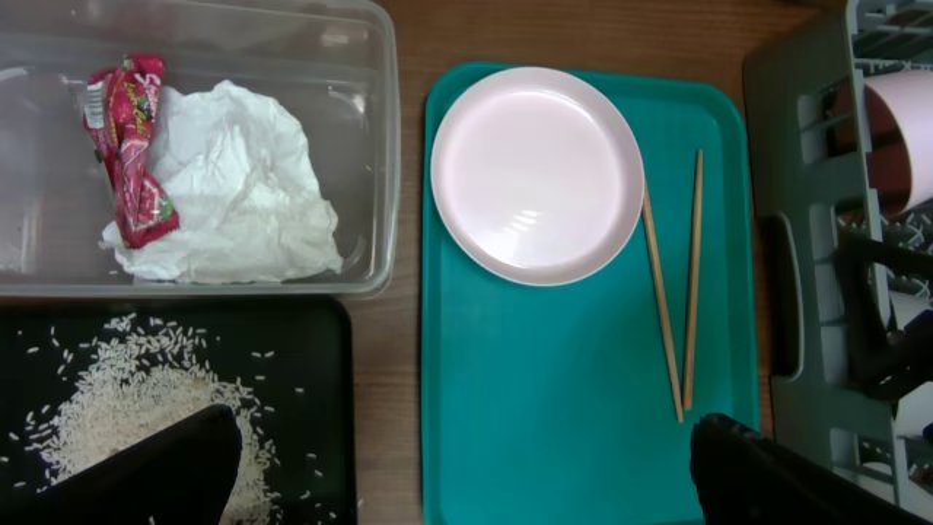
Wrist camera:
Query: How far left or right of the fingertips is the small white bowl at (x=535, y=158)?
(a) right 5.9 cm (b) left 5.9 cm
Result: a
Query: Distance the end effector must still advance to draw even with the small white bowl at (x=535, y=158)?
(a) 34.3 cm (b) 49.9 cm
Result: a
